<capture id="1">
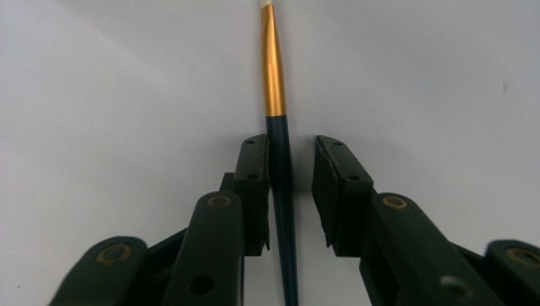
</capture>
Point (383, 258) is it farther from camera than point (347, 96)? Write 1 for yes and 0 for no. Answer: 0
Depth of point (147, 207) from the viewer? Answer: 11.2 cm
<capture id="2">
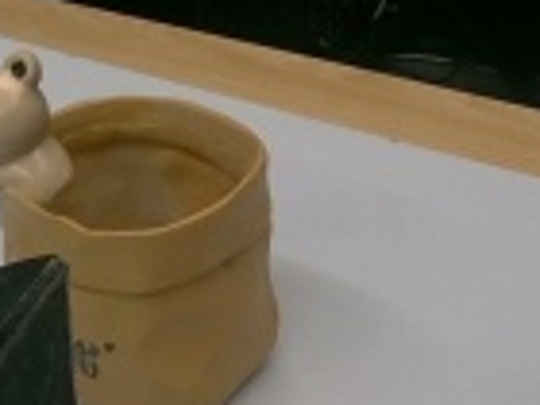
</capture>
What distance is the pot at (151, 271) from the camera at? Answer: 21.0 cm
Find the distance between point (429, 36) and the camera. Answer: 203.5 cm
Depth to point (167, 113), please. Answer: 26.3 cm
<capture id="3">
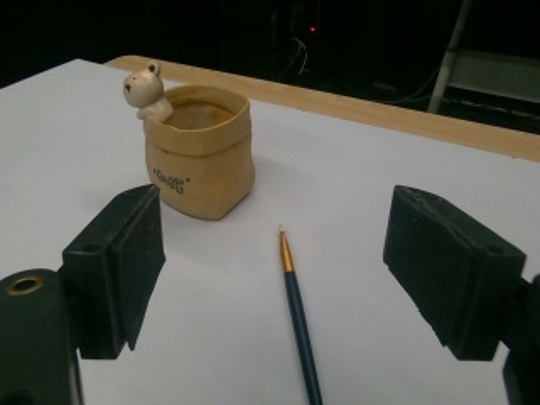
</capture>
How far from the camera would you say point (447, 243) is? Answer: 7.9 cm
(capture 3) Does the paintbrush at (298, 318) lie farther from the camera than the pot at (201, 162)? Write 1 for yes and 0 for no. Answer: 0
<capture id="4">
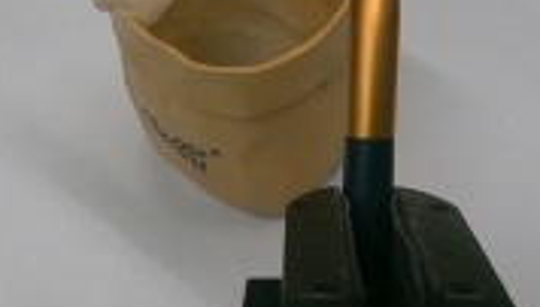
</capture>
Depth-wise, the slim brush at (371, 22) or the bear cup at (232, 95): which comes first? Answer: the slim brush
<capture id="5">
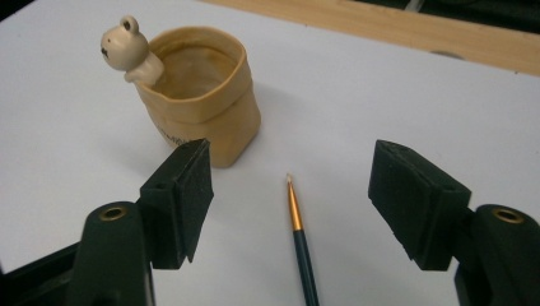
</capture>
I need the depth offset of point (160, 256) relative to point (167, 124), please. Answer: -11.0 cm
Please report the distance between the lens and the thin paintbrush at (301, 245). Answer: 17.5 cm
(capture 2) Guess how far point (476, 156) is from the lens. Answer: 41.8 cm
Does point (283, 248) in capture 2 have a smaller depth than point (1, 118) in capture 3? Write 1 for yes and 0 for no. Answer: 1
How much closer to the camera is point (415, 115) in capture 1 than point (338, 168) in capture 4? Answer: 14.6 cm
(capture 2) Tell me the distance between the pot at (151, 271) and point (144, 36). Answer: 37.0 cm
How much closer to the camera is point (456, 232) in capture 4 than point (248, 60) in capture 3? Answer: 151.6 cm
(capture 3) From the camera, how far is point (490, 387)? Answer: 18.2 cm
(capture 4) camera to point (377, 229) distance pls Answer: 8.5 cm
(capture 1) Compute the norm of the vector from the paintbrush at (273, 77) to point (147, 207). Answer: 7.3 cm
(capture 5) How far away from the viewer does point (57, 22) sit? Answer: 37.3 cm
